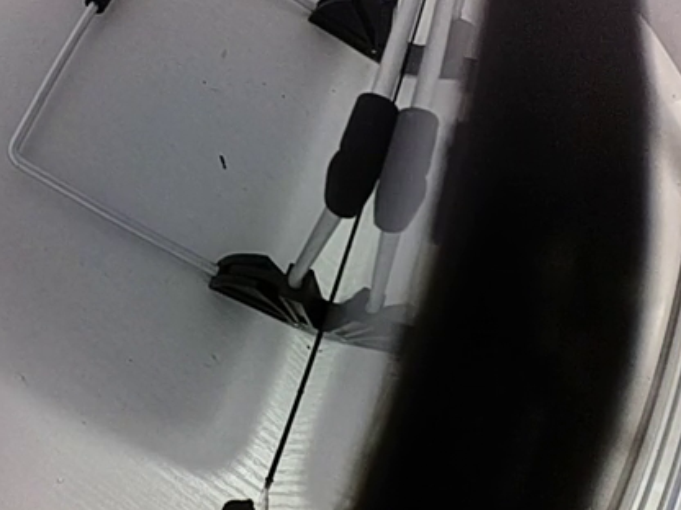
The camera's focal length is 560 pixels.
> How far away does pixel <256, 447> sit from the point where this was shot?
222 mm
> Of the two, pixel <635, 466> and pixel <221, 433>, which one is farther back?
Pixel <635, 466>
> What depth would a depth sensor at the camera report for pixel <297, 465>?
228 mm
